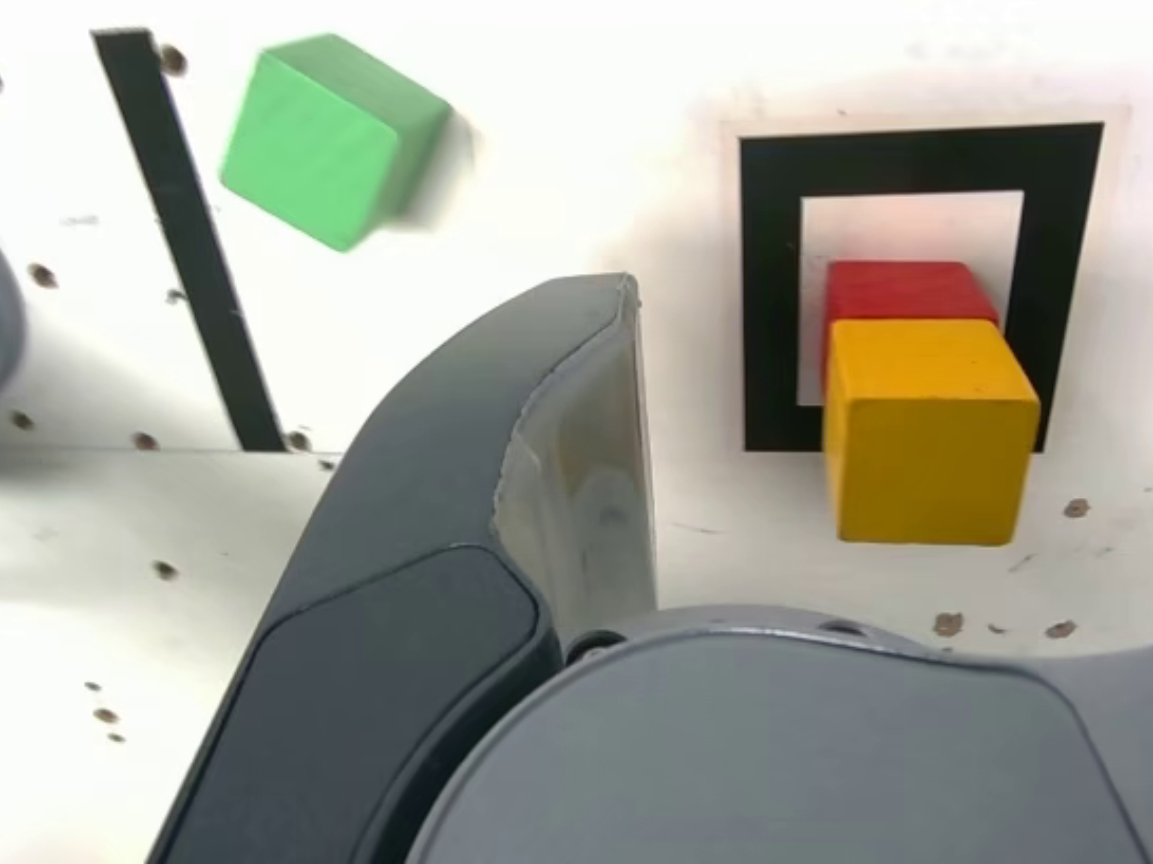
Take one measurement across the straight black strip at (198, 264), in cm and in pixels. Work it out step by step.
True size ≈ 14.8 cm
Edges: (120, 31), (261, 452)
Size in the image = sqrt((261 - 120)^2 + (452 - 31)^2) = 444 px
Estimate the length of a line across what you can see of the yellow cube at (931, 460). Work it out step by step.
True size ≈ 5.4 cm
Edges: (931, 320), (931, 541)
Size in the image = 541 - 320 = 221 px
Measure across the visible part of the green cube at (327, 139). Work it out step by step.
True size ≈ 5.2 cm
Edges: (282, 218), (375, 59)
Size in the image = sqrt((375 - 282)^2 + (218 - 59)^2) = 184 px
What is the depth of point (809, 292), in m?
0.253
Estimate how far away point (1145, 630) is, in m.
0.294
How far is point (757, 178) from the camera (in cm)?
23.9
